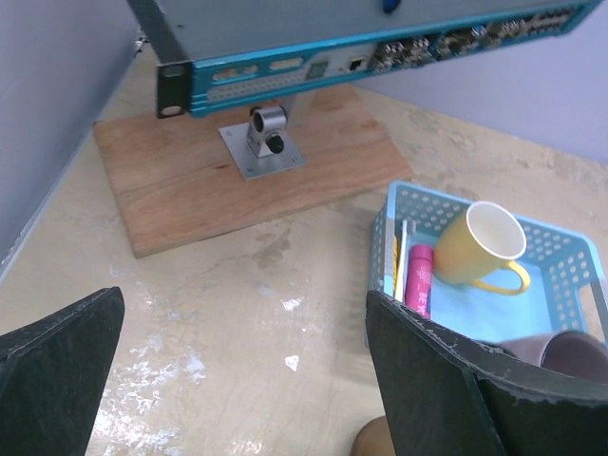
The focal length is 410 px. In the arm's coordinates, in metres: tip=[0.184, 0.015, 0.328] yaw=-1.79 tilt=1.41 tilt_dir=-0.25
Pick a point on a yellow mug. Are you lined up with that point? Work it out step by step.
Yellow mug: at (481, 246)
Going straight down, the gripper lands at: (196, 421)
Gap right in the image ~ 0.308 m
Gap up in the image ~ 0.180 m
Image right, in the arm's axes = (cos(yaw), sin(yaw)) = (cos(-1.79), sin(-1.79)) = (-0.217, -0.976)
Image up, in the arm's axes = (-sin(yaw), cos(yaw)) = (0.976, -0.217)
Move = gap right * image right + gap up * image up = 0.308 * (-0.217, -0.976) + 0.180 * (0.976, -0.217) = (0.109, -0.340) m
Target = tip + move = (0.184, 0.015) + (0.109, -0.340) = (0.293, -0.325) m
Length of the move = sqrt(0.109**2 + (-0.340)**2) = 0.357 m
Lined up (within 0.02 m)? 0.357 >= 0.02, so no
